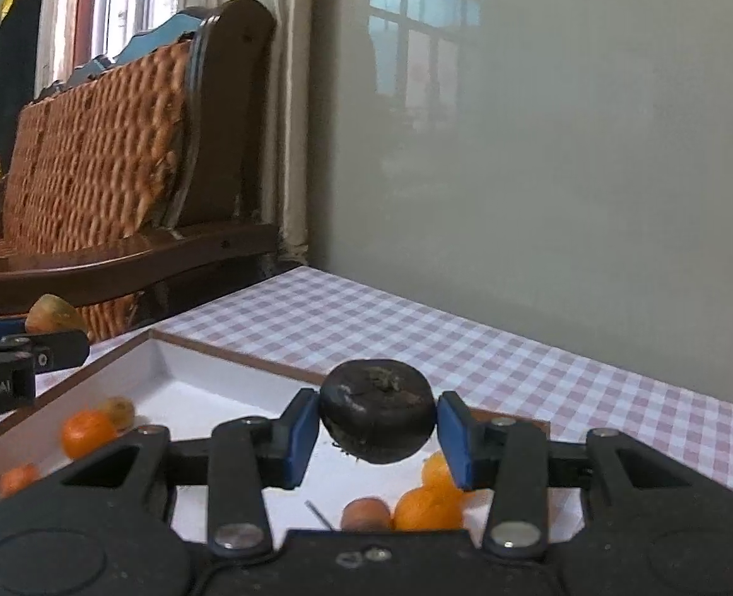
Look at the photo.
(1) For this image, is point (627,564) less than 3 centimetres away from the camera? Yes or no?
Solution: No
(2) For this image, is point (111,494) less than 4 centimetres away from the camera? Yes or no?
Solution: No
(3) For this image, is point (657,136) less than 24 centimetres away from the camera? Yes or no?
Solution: No
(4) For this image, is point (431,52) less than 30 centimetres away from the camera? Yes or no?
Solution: No
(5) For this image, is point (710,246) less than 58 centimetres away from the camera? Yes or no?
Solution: Yes
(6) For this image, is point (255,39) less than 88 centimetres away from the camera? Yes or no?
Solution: Yes
